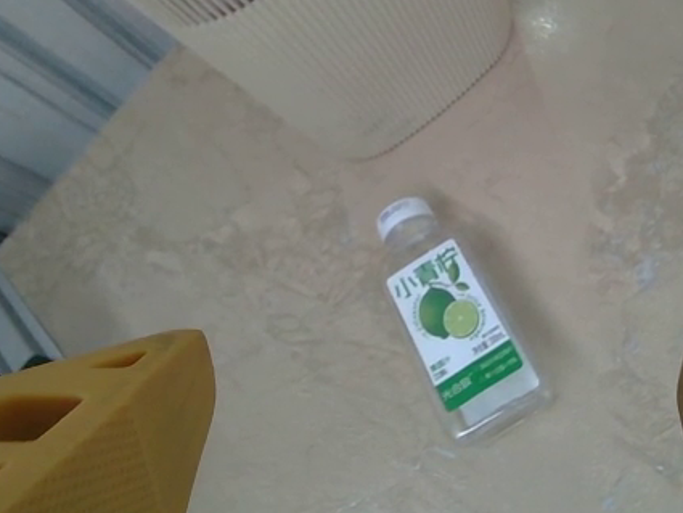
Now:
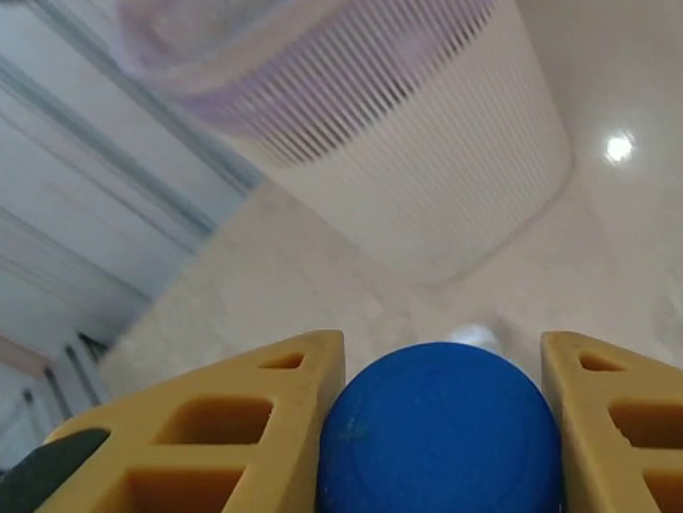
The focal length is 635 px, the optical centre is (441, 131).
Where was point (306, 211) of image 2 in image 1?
[220, 83]
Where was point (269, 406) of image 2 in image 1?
on the gripper
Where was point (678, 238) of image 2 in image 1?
[621, 105]
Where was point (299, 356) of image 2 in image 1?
on the gripper
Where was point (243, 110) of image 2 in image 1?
out of view
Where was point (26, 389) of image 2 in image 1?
out of view
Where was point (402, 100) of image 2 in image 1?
out of view
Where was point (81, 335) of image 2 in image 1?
out of view
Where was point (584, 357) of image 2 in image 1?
on the gripper
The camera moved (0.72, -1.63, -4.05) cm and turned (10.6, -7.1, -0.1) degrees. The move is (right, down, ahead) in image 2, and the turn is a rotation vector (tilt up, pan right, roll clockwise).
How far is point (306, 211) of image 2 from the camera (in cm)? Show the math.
In image 1: (220, 83)
Lens distortion: small
Corrected for the turn = (220, 83) rotated by (-10.6, 7.1, 0.1) degrees = (305, 200)
Shift in y = 200 - 211 = -11 px
Pixels from centre = 200 - 131 = 69 px
Depth = (focal length * move down - pixels from centre * move ahead) / shift = (635 * (-1.63) - 69 * (-4.05)) / (-11) = (-1035.05 - (-279.45)) / (-11) = -755.6 / (-11) = 68.7 cm
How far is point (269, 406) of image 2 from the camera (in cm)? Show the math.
In image 1: it moves with the camera, so can't triangulate
Depth by eye: about 7.0 cm
